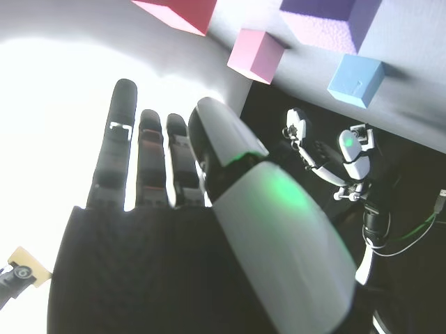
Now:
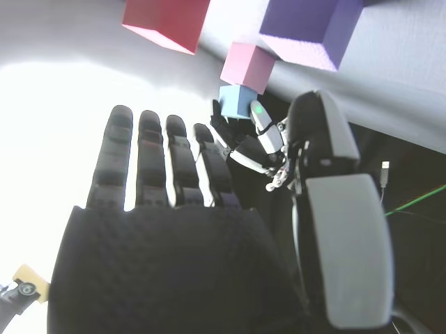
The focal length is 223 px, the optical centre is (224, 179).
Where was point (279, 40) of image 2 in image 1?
[301, 17]
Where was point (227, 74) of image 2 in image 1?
[234, 61]
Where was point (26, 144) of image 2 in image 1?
[25, 124]
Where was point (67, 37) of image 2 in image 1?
[71, 14]
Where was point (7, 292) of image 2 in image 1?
[2, 275]
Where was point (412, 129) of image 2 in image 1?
[417, 127]
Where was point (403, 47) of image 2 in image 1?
[422, 36]
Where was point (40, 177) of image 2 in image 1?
[38, 160]
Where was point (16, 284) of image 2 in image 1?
[11, 267]
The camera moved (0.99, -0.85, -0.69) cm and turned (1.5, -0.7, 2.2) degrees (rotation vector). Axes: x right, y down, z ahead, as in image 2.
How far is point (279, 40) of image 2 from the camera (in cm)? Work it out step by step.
In image 1: (301, 17)
Lens distortion: too large to triangulate
Depth by eye ≈ 14.9 cm
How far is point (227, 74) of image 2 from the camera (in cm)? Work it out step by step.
In image 1: (234, 61)
Lens distortion: small
Corrected for the turn = (234, 61) rotated by (-1.5, 0.7, -2.2) degrees = (232, 68)
Parallax in y = 68 - 74 = -6 px, too small to triangulate
Depth by eye ≈ 39.6 cm
